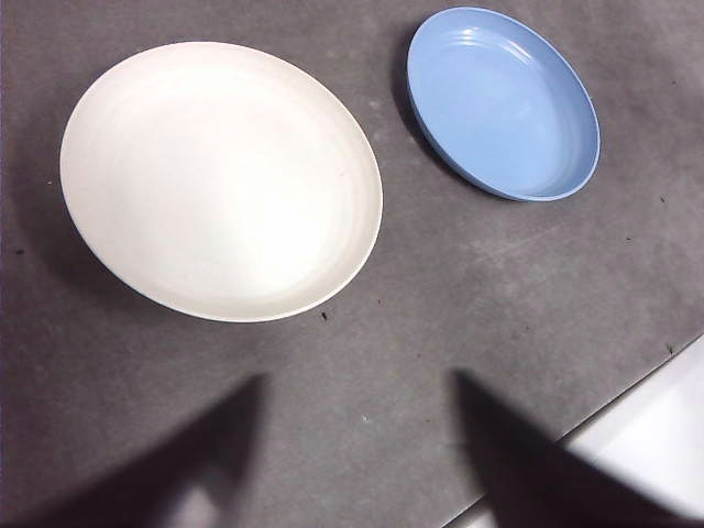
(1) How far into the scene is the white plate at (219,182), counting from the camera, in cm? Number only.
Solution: 34.3
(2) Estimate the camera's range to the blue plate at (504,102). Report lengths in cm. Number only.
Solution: 47.8
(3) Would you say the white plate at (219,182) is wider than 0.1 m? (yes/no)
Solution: Yes.
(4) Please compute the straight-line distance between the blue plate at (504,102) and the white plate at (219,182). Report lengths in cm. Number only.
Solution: 28.7
